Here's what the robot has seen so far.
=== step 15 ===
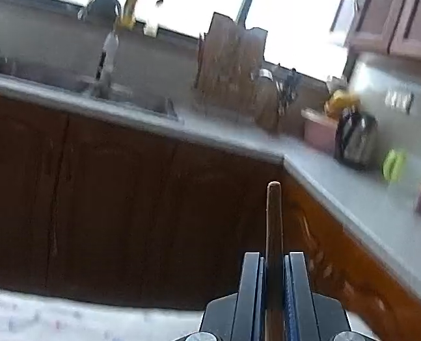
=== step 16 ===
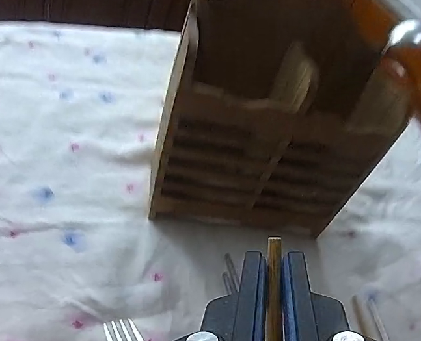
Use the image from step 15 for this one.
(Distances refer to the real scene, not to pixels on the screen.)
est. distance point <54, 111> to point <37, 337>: 80.4 centimetres
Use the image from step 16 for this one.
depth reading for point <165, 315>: 22.8 centimetres
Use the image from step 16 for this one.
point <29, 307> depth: 20.6 centimetres
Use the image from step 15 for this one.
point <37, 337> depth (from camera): 42.2 centimetres
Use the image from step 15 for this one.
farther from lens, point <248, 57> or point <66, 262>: Point <248, 57>
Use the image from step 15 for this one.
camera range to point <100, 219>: 117.6 centimetres
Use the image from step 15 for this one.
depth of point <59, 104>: 109.8 centimetres
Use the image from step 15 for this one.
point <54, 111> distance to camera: 110.3 centimetres
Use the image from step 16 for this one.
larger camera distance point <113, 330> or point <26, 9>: Point <26, 9>
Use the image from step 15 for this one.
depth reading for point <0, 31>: 155.1 centimetres
